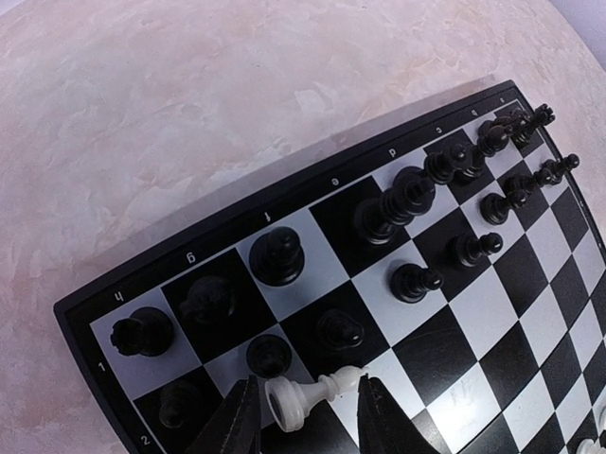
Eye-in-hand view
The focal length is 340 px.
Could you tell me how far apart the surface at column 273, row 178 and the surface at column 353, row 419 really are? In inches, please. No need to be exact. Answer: Roughly 4 inches in a straight line.
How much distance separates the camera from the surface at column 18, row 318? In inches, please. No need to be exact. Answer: Roughly 4 inches from the viewpoint.
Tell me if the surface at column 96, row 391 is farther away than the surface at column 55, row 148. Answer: No
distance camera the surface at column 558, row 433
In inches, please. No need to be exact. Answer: It's roughly 5 inches from the lens.
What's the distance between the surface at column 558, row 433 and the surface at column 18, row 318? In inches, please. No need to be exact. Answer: Close to 11 inches.
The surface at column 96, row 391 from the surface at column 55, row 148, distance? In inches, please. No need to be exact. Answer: approx 5 inches
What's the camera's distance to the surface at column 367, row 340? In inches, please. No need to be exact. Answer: It's 5 inches away.
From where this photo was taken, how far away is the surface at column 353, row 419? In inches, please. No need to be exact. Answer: Looks like 4 inches.
